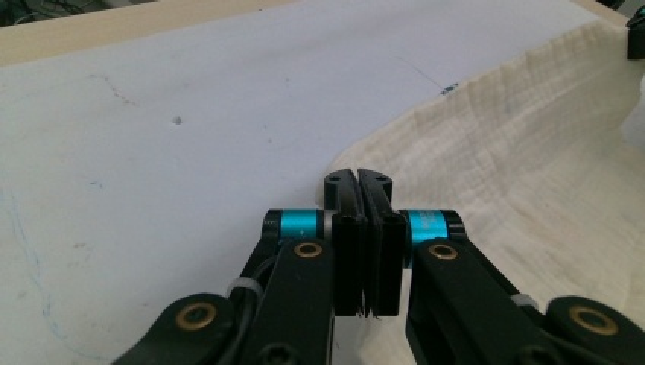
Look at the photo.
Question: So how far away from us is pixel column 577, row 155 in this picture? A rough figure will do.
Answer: 10 in

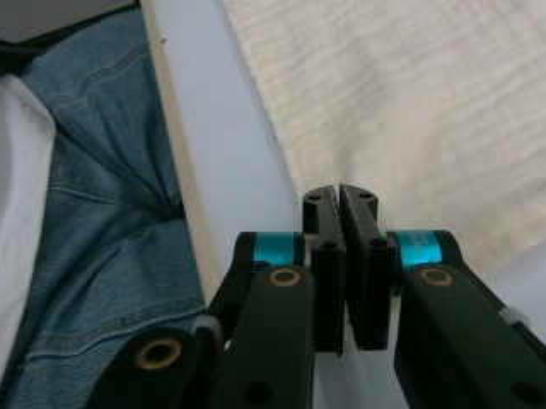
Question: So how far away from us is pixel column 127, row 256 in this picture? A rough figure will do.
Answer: 9 in

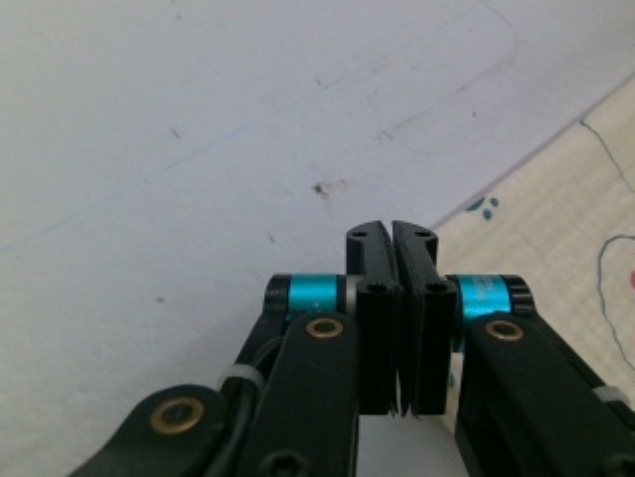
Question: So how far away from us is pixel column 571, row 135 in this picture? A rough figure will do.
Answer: 7 in

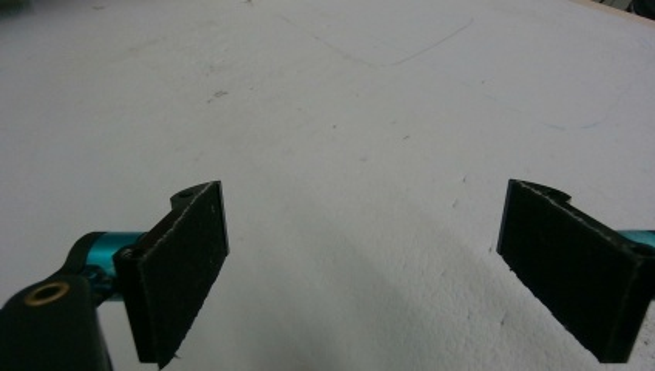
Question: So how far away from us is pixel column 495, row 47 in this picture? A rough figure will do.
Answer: 11 in

